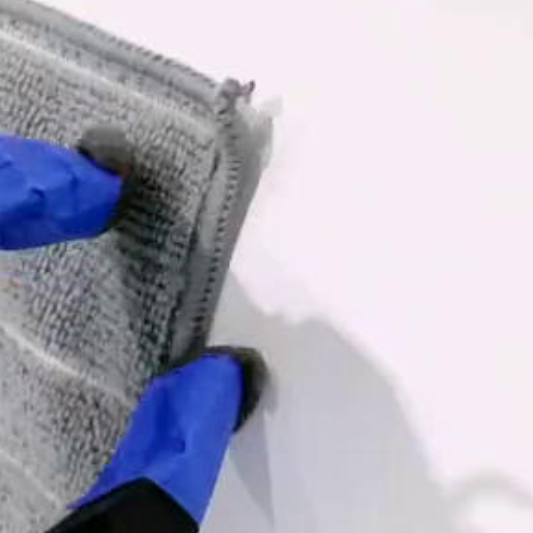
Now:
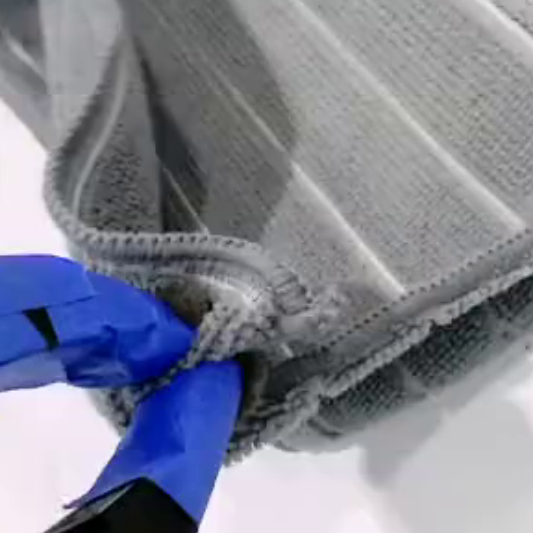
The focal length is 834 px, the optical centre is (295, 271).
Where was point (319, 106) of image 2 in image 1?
out of view
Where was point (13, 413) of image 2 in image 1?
out of view
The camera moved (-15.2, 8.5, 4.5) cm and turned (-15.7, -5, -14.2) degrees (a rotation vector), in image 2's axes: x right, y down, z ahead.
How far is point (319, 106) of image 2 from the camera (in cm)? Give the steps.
Same point in image 1: out of view, so can't triangulate
Estimated depth ≈ 18.8 cm
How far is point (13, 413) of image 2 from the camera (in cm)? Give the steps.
Same point in image 1: out of view, so can't triangulate
Estimated depth ≈ 30.0 cm
